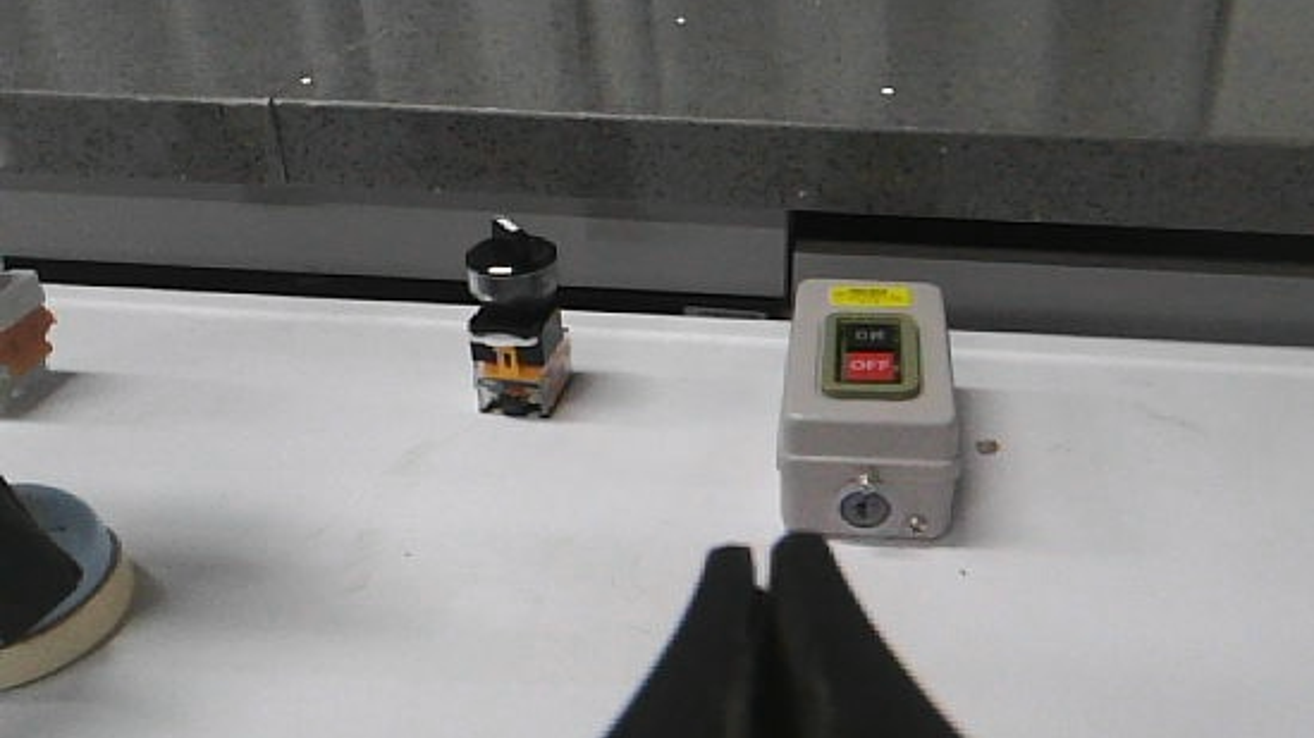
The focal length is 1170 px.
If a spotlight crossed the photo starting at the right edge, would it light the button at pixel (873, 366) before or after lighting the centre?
Before.

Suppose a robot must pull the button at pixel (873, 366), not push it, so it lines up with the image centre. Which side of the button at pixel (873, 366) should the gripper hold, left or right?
Left.

